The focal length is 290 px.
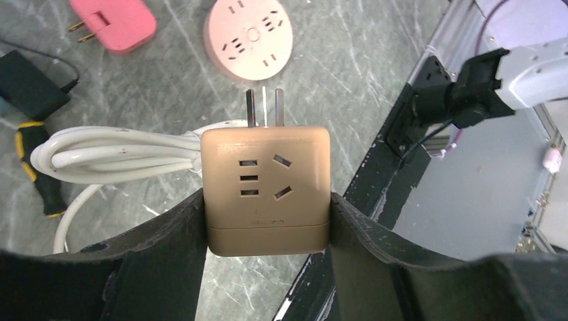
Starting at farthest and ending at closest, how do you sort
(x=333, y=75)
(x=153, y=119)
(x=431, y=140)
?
(x=431, y=140) > (x=333, y=75) > (x=153, y=119)

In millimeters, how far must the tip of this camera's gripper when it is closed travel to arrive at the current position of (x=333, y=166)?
283

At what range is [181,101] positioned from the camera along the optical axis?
32.2 centimetres

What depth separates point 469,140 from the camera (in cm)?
57.8

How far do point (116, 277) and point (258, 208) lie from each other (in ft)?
0.217

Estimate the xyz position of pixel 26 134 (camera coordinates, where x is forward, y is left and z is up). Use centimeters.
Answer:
(24.0, 21.6, 2.3)

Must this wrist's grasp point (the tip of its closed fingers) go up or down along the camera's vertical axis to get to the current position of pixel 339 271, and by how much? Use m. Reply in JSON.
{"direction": "down", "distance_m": 0.027}

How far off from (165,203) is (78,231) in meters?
0.082

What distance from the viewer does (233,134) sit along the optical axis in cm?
11.9

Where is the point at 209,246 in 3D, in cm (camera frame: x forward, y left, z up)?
(12.9, 3.3, -3.8)

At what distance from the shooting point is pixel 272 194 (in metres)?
0.123

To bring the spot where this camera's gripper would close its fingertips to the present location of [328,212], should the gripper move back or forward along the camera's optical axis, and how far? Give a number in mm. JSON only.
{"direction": "back", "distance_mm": 21}

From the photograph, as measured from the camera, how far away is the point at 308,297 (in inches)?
15.72

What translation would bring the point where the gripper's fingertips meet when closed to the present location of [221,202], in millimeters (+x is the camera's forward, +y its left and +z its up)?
(-27, 20, 0)

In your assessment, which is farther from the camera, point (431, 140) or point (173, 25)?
point (431, 140)

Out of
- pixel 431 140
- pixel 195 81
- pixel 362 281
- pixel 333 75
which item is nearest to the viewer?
pixel 362 281

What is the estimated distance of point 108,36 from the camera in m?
0.275

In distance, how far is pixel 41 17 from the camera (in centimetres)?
26.4

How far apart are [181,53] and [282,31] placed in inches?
4.75

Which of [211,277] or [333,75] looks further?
[333,75]

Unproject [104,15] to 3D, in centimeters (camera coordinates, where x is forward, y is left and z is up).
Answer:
(27.4, 17.1, 14.1)

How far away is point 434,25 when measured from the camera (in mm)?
530

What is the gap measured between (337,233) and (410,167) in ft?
1.372

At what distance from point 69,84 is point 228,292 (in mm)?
277

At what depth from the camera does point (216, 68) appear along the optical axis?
34.0 centimetres

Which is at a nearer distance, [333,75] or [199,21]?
[199,21]

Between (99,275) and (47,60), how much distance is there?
0.988 ft
